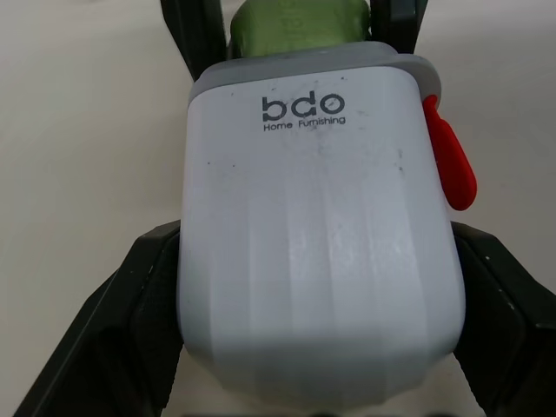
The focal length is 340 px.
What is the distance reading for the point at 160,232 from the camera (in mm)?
83

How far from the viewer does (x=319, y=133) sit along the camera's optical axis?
76 millimetres

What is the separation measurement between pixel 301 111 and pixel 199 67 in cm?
4.4

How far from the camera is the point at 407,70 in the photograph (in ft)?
0.281

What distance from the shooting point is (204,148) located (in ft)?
0.265

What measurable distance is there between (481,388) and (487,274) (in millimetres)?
24

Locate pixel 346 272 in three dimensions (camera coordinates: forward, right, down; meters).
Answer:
(0.064, 0.013, 0.012)

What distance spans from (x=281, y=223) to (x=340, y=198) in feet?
0.042

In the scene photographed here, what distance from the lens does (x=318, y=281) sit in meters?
0.064

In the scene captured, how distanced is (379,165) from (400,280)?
0.079ft

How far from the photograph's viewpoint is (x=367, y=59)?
81mm

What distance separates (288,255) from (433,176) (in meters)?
0.037

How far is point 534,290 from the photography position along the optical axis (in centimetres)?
6.1

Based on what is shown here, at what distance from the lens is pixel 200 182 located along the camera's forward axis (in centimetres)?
7.8

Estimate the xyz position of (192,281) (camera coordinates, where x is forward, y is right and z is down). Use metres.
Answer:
(0.068, -0.017, 0.015)

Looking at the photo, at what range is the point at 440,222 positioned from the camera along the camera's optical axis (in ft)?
0.231

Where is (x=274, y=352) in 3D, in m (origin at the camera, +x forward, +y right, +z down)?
(0.063, -0.001, 0.027)

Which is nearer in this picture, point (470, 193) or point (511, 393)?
point (511, 393)

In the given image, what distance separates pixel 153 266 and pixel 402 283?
0.159ft
